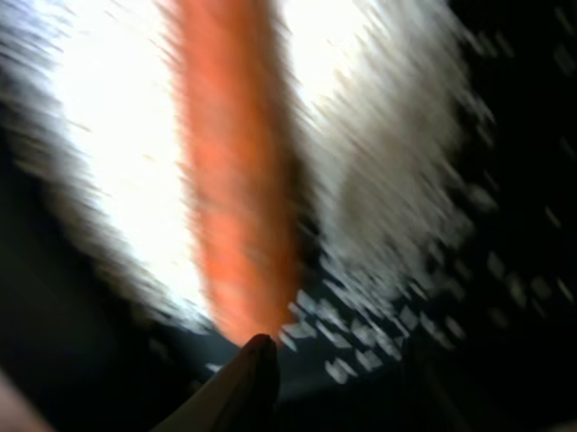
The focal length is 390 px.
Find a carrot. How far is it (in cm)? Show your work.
Position in the image: (235, 145)
Edges: (194, 174), (284, 164)
Span in the image = √((284 - 194)² + (174 - 164)²) = 91 px
Real span ≈ 2.6 cm
Distance from the camera = focal length · real span / span in the image = 390 · 2.6 / 91 = 11.1 cm
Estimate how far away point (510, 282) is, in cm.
15.3
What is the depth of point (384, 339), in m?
0.16
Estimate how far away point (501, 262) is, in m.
0.15
